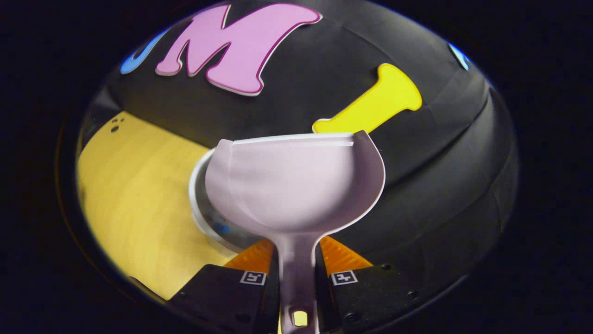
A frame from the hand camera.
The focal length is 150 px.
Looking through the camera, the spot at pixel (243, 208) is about 15.9 centimeters away.
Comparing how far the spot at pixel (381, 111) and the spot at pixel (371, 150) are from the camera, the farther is the spot at pixel (381, 111).
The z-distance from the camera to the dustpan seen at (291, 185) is 17.0 centimeters.
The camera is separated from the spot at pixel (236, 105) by 30.2 centimeters.
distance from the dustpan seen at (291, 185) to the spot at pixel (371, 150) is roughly 10.6 centimeters
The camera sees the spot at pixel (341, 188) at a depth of 16.2 centimeters.
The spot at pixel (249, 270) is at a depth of 7.2 centimeters.
